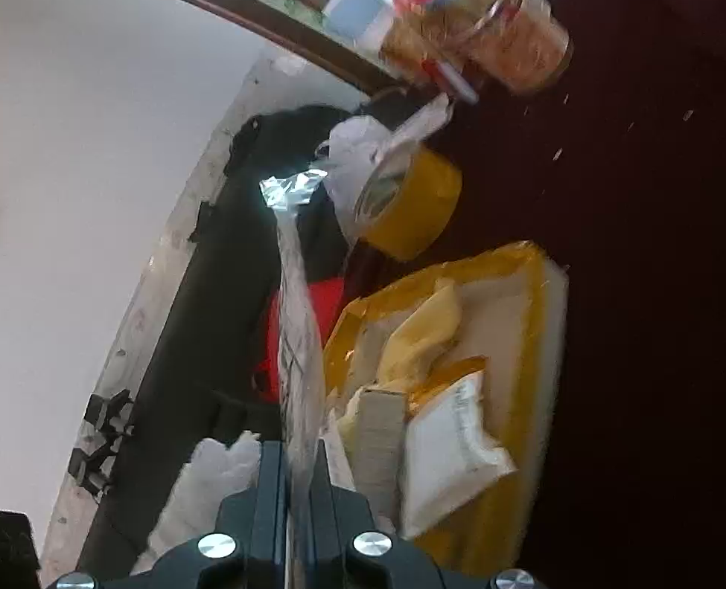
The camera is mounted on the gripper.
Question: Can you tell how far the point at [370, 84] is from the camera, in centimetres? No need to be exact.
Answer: About 165 cm

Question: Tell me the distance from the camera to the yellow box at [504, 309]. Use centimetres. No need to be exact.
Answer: About 26 cm

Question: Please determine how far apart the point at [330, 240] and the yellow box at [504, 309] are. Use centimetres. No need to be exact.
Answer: About 111 cm

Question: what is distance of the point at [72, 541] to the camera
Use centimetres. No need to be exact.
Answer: About 110 cm

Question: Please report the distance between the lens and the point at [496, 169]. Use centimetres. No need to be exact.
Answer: About 36 cm

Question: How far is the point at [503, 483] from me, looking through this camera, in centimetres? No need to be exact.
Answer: About 19 cm

